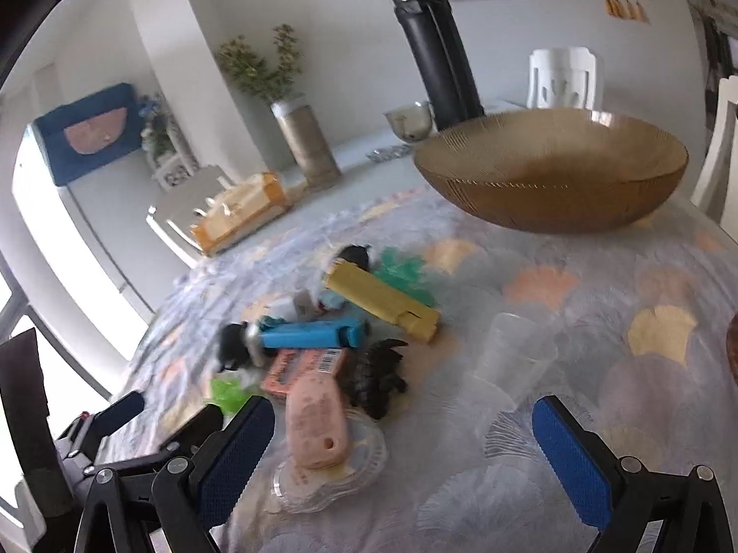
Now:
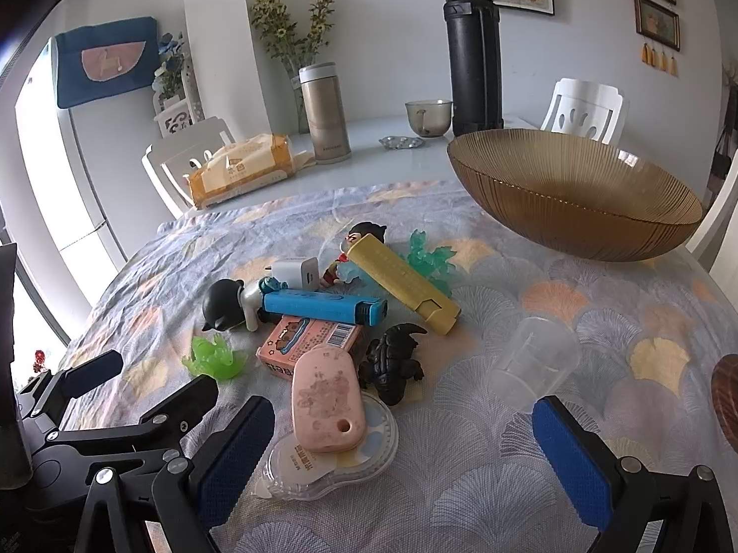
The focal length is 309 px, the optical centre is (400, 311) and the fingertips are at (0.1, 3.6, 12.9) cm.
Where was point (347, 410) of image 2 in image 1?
[331, 428]
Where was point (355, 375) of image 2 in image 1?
[338, 396]
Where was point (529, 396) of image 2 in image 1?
[500, 395]
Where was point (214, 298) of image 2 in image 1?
[222, 342]
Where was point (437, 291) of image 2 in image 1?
[414, 302]
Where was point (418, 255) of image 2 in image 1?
[389, 271]
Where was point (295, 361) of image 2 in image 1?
[291, 389]
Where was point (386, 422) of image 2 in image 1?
[372, 435]
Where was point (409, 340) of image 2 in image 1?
[392, 354]
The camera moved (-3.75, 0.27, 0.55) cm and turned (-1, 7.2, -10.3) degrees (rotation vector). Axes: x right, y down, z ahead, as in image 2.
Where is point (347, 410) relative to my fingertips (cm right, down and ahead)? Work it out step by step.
Same point in image 1: (331, 428)
Lens distortion: small
Without the rotation = (331, 428) rotated by (1, -7.2, 10.3) degrees = (269, 408)
Parallax in x = 269 − 347 = -78 px
Pixels from centre = 269 − 400 = -131 px
Depth = (focal length × move right − pixels from centre × move ahead) ÷ parallax = (309 × (-3.75) − (-131) × 0.55) ÷ (-78) = (-1158.75 − (-72.05)) ÷ (-78) = -1086.7 ÷ (-78) = 13.9 cm
Right of the camera ≈ -2.5 cm
Down from the camera ≈ 4.7 cm
From the fingertips = (right, down, depth) − fingertips = (-2.5, 4.7, 13.9) − (0.1, 3.6, 12.9) = (-2.6, 1.1, 1.0) cm
Between the fingers? maybe
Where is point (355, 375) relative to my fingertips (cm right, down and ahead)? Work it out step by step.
Same point in image 1: (338, 396)
Lens distortion: small
Without the rotation = (338, 396) rotated by (1, -7.2, 10.3) degrees = (282, 377)
Parallax in x = 282 − 355 = -73 px
Pixels from centre = 282 − 400 = -118 px
Depth = (focal length × move right − pixels from centre × move ahead) ÷ parallax = (309 × (-3.75) − (-118) × 0.55) ÷ (-73) = (-1158.75 − (-64.9)) ÷ (-73) = -1093.85 ÷ (-73) = 15.0 cm
Right of the camera = (x − centre x) × depth ÷ focal length = (355 − 400) × 15.0 ÷ 309 = -2.2 cm
Down from the camera = (y − centre y) × depth ÷ focal length = (375 − 311) × 15.0 ÷ 309 = 3.1 cm
From the fingertips = (right, down, depth) − fingertips = (-2.2, 3.1, 15.0) − (0.1, 3.6, 12.9) = (-2.3, -0.5, 2.1) cm
Between the fingers? no
